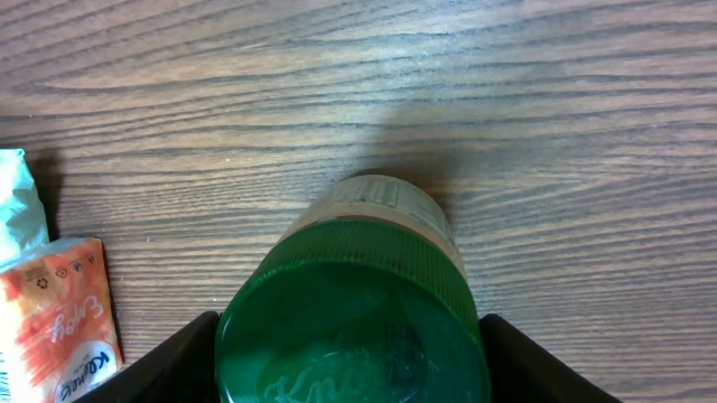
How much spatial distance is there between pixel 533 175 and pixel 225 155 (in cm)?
13.7

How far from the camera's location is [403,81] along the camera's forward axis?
0.498ft

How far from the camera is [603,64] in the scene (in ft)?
0.456

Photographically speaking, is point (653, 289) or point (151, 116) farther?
point (151, 116)

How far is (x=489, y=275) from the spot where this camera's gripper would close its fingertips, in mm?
89

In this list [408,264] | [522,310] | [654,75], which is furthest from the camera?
[522,310]

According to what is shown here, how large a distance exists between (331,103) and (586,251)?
126mm

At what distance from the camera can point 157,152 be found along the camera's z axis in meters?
0.175

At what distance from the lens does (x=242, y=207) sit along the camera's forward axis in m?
0.173

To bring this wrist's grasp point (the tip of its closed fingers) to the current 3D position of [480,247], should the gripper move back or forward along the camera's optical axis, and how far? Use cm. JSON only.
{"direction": "forward", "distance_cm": 6.5}

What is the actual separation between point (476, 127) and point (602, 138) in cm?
4.9

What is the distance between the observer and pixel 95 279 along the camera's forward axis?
182mm

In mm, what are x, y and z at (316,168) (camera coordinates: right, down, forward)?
(-17, -14, 164)

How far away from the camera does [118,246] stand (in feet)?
0.618

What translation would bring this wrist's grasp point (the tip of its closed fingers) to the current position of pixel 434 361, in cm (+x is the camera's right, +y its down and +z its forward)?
(1.6, -0.2, -2.2)

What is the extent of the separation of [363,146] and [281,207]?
48mm

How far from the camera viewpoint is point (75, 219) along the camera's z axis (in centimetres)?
18.9

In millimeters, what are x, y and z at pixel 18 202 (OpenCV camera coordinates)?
(-156, 1, 166)

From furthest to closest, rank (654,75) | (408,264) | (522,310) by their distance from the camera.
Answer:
(522,310)
(654,75)
(408,264)

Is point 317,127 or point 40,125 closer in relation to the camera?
point 317,127

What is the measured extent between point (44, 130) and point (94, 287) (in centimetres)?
8.3

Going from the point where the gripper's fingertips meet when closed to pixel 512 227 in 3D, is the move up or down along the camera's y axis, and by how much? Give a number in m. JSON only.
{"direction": "up", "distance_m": 0.023}

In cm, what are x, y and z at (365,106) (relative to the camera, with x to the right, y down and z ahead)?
(0.5, -4.0, 15.6)

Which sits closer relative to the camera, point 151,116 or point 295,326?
point 295,326

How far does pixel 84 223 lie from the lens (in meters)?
0.189

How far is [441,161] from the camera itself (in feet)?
0.509

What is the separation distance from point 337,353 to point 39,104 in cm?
20.3
